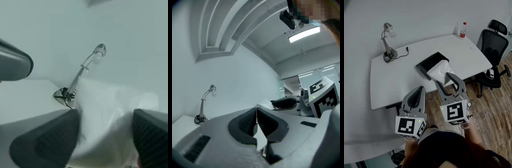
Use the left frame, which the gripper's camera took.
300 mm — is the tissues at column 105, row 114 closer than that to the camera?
Yes.
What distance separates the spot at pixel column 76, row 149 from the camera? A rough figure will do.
125 mm.
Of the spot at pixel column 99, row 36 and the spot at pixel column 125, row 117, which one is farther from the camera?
The spot at pixel column 99, row 36.
